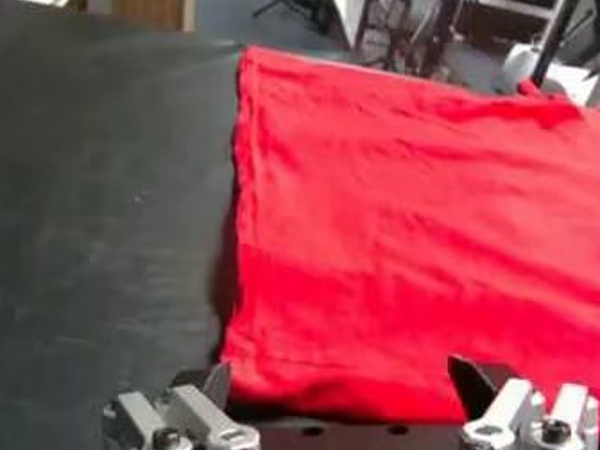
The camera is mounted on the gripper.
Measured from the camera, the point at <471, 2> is 386.9 centimeters away.
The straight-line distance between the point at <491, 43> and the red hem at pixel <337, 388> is 406.6 centimeters.
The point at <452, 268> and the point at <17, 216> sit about 24.8 centimeters from each other.
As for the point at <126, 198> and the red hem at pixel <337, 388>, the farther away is the point at <126, 198>.
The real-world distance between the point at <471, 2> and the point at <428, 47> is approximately 184.0 centimeters.
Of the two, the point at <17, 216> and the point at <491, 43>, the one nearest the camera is the point at <17, 216>.
